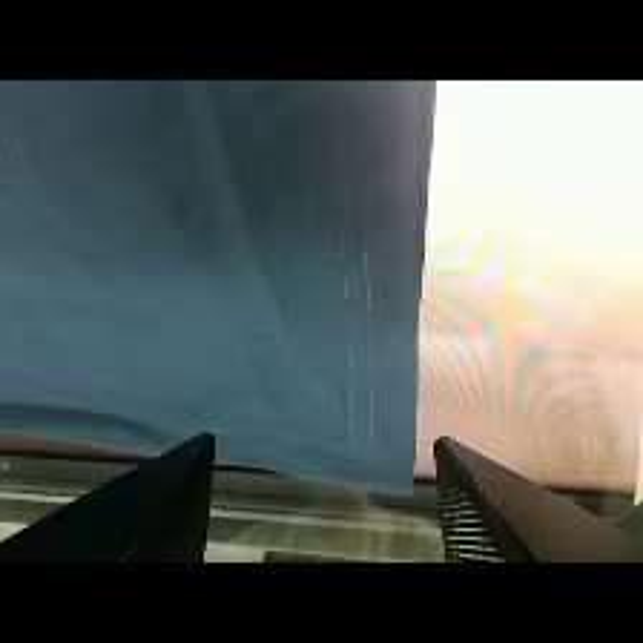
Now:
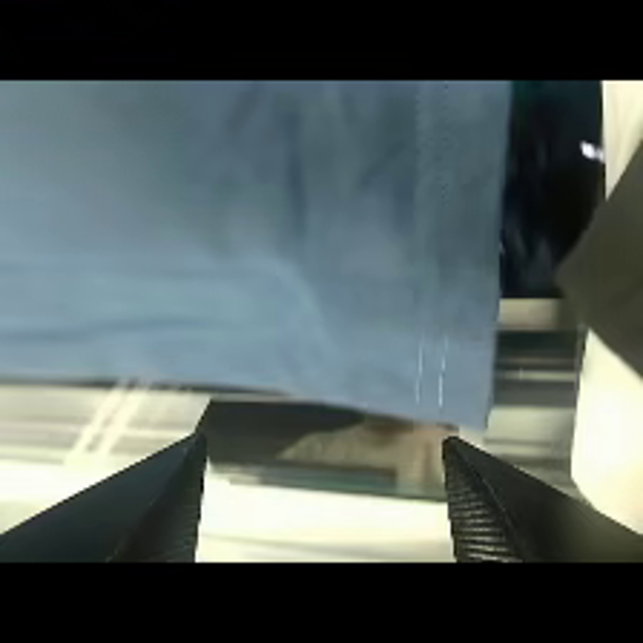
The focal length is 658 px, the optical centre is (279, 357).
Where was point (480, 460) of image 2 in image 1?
on the gripper
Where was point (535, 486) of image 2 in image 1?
on the gripper
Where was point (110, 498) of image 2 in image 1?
on the gripper
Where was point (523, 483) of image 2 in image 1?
on the gripper
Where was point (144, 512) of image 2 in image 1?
on the gripper
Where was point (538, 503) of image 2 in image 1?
on the gripper
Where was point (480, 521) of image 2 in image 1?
on the gripper
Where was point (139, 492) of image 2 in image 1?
on the gripper
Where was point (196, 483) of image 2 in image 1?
on the gripper
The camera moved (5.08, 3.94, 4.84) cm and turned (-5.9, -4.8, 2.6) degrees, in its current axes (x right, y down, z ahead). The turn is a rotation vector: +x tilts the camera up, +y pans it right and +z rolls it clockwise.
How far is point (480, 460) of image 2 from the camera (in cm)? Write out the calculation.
In image 1: it moves with the camera, so can't triangulate
Depth by eye ≈ 15.1 cm
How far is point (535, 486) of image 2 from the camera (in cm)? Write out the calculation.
In image 1: it moves with the camera, so can't triangulate
Depth by eye ≈ 13.4 cm
